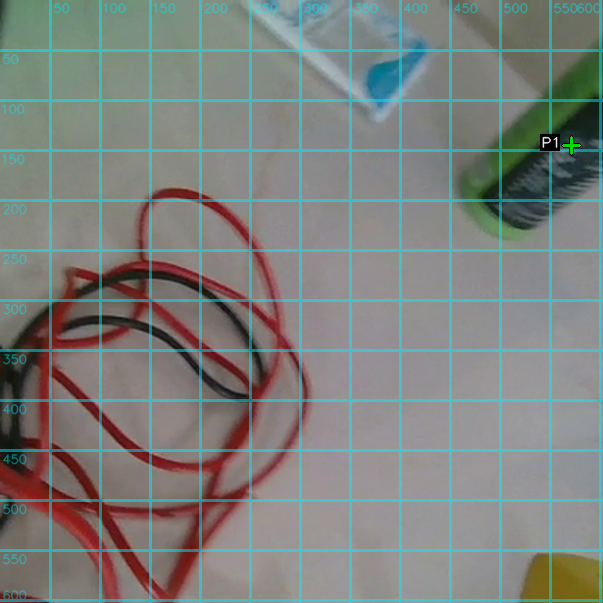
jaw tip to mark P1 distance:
26.6 centimetres
